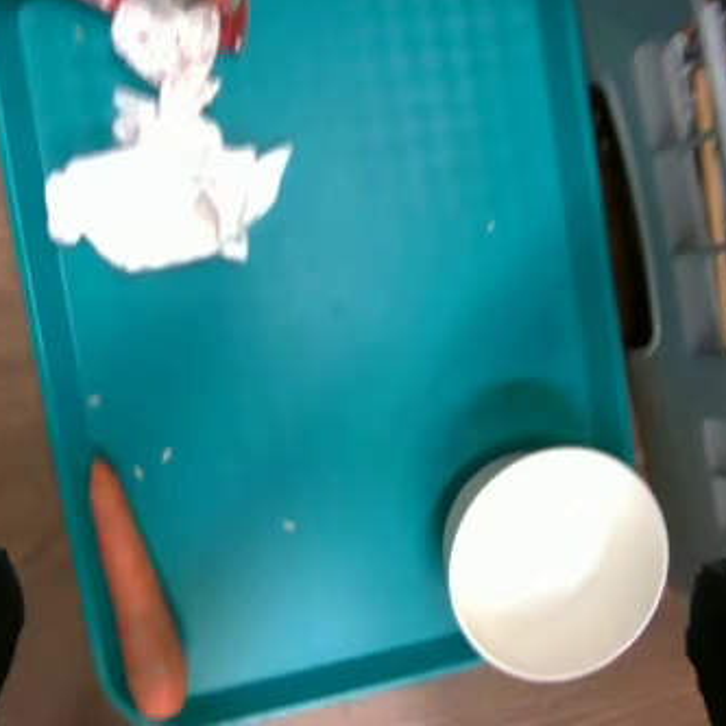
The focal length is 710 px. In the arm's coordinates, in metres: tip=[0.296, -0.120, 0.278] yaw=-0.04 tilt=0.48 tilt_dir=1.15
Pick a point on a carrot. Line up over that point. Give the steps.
Carrot: at (153, 657)
Going straight down, the gripper lands at: (252, 392)
Offset right in the picture ≈ -0.048 m
Offset up in the picture ≈ -0.127 m
Picture right, in the arm's axes = (cos(yaw), sin(yaw)) = (cos(-0.04), sin(-0.04)) = (0.999, -0.040)
Picture up, in the arm's axes = (-sin(yaw), cos(yaw)) = (0.040, 0.999)
Move = offset right × picture right + offset up × picture up = -0.048 × (0.999, -0.040) + (-0.127) × (0.040, 0.999) = (-0.053, -0.125) m
Target = tip + move = (0.296, -0.120) + (-0.053, -0.125) = (0.243, -0.245) m
Length of the move = √((-0.053)² + (-0.125)²) = 0.136 m
Lined up already (within 0.02 m)? 0.136 ≥ 0.02, so no
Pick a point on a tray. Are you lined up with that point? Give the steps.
Tray: at (295, 386)
Going straight down, the gripper lands at: (252, 392)
Offset right in the picture ≈ 0.022 m
Offset up in the picture ≈ 0.003 m
Picture right, in the arm's axes = (cos(yaw), sin(yaw)) = (cos(-0.04), sin(-0.04)) = (0.999, -0.040)
Picture up, in the arm's axes = (-sin(yaw), cos(yaw)) = (0.040, 0.999)
Move = offset right × picture right + offset up × picture up = 0.022 × (0.999, -0.040) + 0.003 × (0.040, 0.999) = (0.022, 0.002) m
Target = tip + move = (0.296, -0.120) + (0.022, 0.002) = (0.318, -0.118) m
Length of the move = √(0.022² + 0.002²) = 0.022 m
Lined up (within 0.02 m)? 0.022 ≥ 0.02, so no
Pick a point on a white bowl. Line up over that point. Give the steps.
White bowl: at (557, 550)
Going straight down, the gripper lands at: (252, 392)
Offset right in the picture ≈ 0.151 m
Offset up in the picture ≈ -0.078 m
Picture right, in the arm's axes = (cos(yaw), sin(yaw)) = (cos(-0.04), sin(-0.04)) = (0.999, -0.040)
Picture up, in the arm's axes = (-sin(yaw), cos(yaw)) = (0.040, 0.999)
Move = offset right × picture right + offset up × picture up = 0.151 × (0.999, -0.040) + (-0.078) × (0.040, 0.999) = (0.148, -0.084) m
Target = tip + move = (0.296, -0.120) + (0.148, -0.084) = (0.444, -0.204) m
Length of the move = √(0.148² + (-0.084)²) = 0.170 m
Lined up already (within 0.02 m)? 0.170 ≥ 0.02, so no
